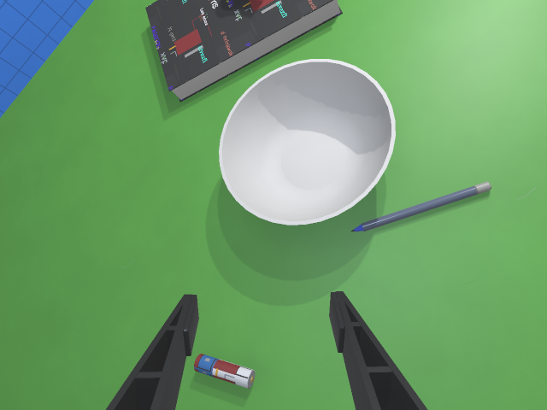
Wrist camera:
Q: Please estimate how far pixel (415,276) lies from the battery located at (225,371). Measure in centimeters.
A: The straight-line distance between pixel (415,276) and the battery located at (225,371) is 17 centimeters.
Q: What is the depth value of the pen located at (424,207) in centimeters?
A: The pen located at (424,207) has a depth from the camera of 31 centimeters.
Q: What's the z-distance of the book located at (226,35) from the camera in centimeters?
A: From the lens, the book located at (226,35) is about 42 centimeters away.
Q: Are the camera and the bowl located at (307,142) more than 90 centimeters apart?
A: no
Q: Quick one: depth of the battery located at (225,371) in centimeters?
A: Along the camera's viewing axis, the battery located at (225,371) is 32 centimeters out.
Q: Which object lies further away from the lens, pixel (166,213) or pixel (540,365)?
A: Between pixel (166,213) and pixel (540,365), the greater distance from the camera belongs to pixel (166,213).
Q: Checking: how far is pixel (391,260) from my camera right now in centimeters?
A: Looking through the camera, pixel (391,260) is about 32 centimeters away.
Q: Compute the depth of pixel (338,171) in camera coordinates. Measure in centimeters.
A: As far as I can tell, pixel (338,171) is 35 centimeters from the camera.
